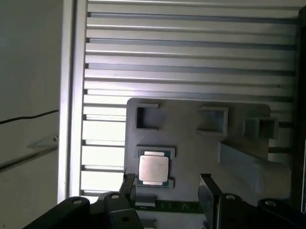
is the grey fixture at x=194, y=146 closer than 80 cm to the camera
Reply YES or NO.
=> YES
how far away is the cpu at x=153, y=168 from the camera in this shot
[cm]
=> Roughly 30.5 cm.
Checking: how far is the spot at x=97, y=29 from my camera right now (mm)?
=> Approximately 326 mm.
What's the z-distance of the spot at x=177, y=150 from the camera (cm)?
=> 31.9 cm.
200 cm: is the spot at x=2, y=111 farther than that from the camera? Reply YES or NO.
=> NO
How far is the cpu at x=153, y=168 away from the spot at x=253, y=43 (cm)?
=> Best guess: 24.1 cm.
